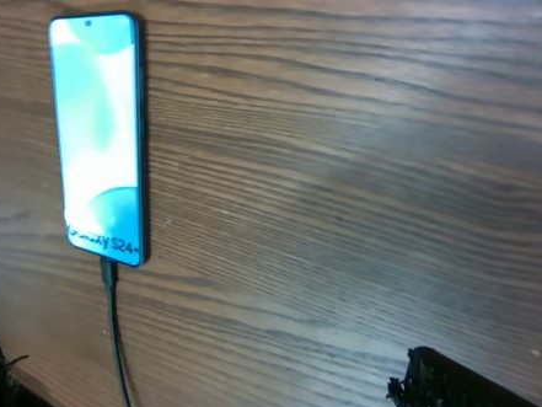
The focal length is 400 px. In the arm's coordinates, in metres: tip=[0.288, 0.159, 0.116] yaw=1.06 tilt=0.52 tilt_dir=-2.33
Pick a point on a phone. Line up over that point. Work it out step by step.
Phone: pixel (96, 38)
Spot straight below the gripper: (338, 223)
Error right in the picture ≈ -0.148 m
Error up in the picture ≈ 0.094 m
Picture right, in the arm's axes = (cos(yaw), sin(yaw)) = (cos(1.06), sin(1.06)) = (0.489, 0.872)
Picture up, in the arm's axes = (-sin(yaw), cos(yaw)) = (-0.872, 0.489)
Move = error right × picture right + error up × picture up = -0.148 × (0.489, 0.872) + 0.094 × (-0.872, 0.489) = (-0.154, -0.083) m
Target = tip + move = (0.288, 0.159) + (-0.154, -0.083) = (0.134, 0.076) m
Length of the move = √((-0.154)² + (-0.083)²) = 0.175 m
Already lined up (within 0.02 m)? 0.175 ≥ 0.02, so no
